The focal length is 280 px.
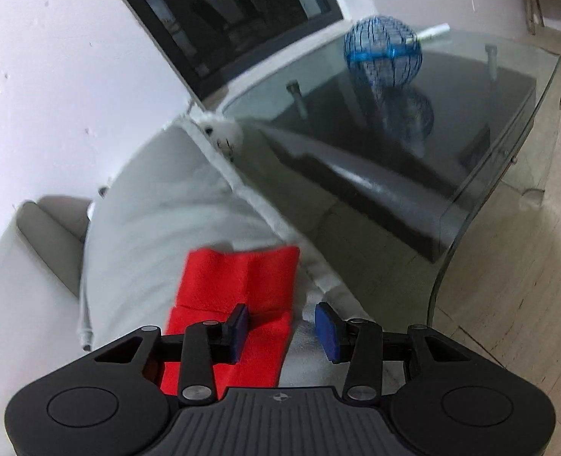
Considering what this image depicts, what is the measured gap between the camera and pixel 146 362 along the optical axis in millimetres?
64

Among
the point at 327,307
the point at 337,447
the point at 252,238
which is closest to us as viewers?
the point at 337,447

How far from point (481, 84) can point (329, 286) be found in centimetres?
34.4

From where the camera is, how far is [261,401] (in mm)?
52

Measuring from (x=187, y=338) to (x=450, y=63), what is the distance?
455mm

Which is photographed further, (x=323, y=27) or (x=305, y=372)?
(x=323, y=27)

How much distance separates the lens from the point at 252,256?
0.168 meters

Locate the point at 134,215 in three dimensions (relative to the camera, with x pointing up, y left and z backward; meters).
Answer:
(0.013, 0.141, -0.247)

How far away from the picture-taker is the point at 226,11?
49.5 cm

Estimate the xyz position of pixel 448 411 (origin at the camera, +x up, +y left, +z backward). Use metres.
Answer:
(-0.038, -0.036, -0.042)

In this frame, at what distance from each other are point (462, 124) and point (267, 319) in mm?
282

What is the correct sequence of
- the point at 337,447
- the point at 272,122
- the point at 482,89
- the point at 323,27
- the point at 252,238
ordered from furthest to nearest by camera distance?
the point at 323,27, the point at 272,122, the point at 482,89, the point at 252,238, the point at 337,447

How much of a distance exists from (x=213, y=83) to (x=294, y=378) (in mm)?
573

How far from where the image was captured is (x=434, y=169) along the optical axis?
0.237 meters

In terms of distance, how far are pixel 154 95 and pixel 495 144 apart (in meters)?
0.502

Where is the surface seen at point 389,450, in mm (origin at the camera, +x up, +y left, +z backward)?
(-39, -20, -36)

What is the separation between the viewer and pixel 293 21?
0.583m

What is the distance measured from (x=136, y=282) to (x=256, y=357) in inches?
5.26

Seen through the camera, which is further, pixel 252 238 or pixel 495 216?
pixel 495 216

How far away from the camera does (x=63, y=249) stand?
330mm

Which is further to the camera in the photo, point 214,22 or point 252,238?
point 214,22

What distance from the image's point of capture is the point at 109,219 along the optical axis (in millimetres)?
287

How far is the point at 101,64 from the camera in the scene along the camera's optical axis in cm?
33.9
